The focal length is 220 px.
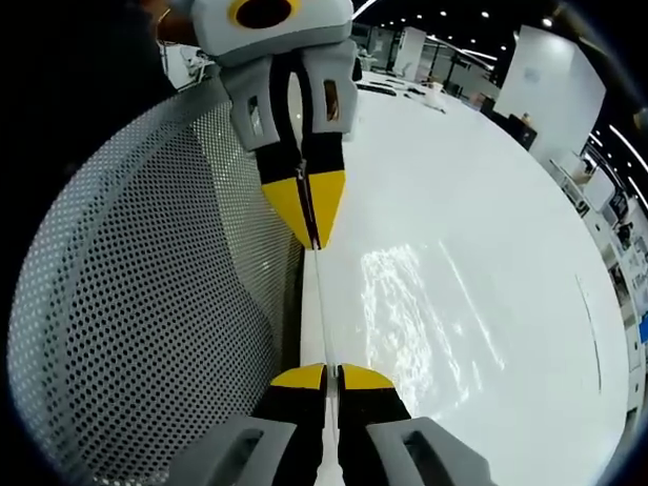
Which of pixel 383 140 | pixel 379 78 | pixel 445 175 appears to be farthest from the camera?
pixel 379 78

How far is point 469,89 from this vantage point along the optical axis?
318.7cm

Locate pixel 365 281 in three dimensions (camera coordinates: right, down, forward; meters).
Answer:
(0.038, 0.035, 0.199)

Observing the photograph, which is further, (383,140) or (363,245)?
(383,140)

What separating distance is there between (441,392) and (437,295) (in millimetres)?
97

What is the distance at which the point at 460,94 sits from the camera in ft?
11.502

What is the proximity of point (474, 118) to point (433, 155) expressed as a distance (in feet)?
3.079

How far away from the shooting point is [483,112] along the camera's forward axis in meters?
1.840

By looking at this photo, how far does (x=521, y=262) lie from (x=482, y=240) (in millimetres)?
88

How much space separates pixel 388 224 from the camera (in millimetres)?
247

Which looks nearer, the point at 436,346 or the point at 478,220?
the point at 436,346

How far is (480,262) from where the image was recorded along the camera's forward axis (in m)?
0.229

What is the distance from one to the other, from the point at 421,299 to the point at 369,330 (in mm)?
62

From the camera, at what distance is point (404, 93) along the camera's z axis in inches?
30.96

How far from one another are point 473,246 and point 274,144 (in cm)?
26.6

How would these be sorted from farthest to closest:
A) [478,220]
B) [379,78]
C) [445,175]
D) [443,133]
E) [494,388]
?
[379,78], [443,133], [445,175], [478,220], [494,388]

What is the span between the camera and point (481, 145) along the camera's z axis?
0.539 metres

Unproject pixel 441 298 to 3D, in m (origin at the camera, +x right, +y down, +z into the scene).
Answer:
(0.117, 0.054, 0.194)

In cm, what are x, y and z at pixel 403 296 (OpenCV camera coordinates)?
(7.4, 4.9, 19.3)

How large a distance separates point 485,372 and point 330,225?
203 millimetres

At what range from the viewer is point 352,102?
10.4cm

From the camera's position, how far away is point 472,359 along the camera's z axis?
15.4cm

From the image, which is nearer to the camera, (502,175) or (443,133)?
(502,175)
